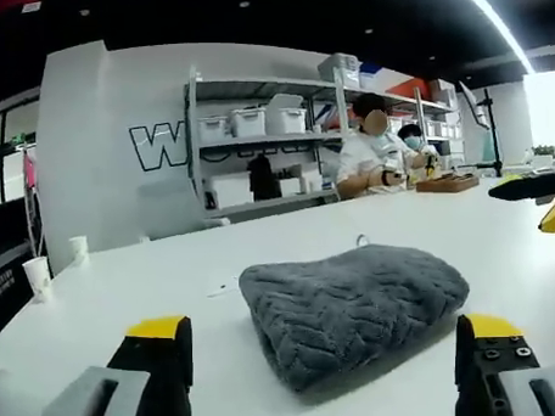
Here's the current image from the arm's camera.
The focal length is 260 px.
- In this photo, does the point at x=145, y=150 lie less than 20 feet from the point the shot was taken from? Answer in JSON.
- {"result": true}
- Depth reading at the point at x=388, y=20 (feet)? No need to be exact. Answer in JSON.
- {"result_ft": 7}
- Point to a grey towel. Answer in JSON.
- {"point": [347, 308]}
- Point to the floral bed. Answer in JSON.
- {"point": null}
